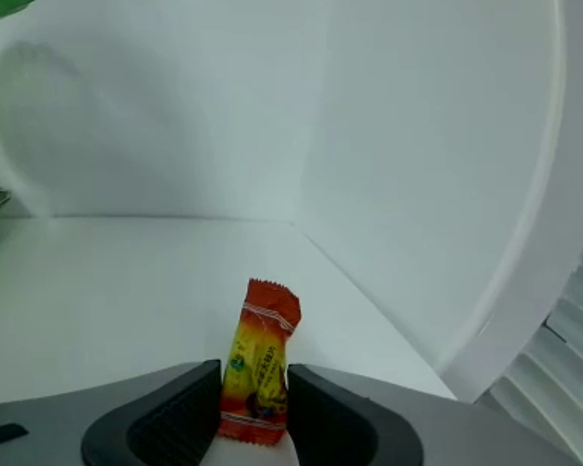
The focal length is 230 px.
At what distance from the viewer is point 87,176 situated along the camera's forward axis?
0.226 metres

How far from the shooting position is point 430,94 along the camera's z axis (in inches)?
6.99

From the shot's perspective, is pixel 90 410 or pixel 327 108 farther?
pixel 327 108

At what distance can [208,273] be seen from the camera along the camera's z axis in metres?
0.215

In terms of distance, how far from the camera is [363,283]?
252 millimetres

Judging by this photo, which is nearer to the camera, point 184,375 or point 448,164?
point 184,375

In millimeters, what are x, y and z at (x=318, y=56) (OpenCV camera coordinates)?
(45, -249, 289)

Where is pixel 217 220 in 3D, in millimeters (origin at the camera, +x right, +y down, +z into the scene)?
(-106, -19, 321)

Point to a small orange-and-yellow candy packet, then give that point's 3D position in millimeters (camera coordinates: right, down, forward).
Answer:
[260,377], at (-13, 69, 96)

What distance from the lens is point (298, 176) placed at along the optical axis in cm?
35.4

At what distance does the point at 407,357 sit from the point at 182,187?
0.323m

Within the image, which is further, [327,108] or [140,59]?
[327,108]

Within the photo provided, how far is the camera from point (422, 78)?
0.591 feet

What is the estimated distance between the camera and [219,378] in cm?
9.1

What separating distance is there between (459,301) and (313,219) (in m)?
0.207

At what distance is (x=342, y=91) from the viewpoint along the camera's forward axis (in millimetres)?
270

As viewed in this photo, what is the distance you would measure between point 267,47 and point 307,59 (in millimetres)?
58

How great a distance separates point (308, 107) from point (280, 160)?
3.49 inches
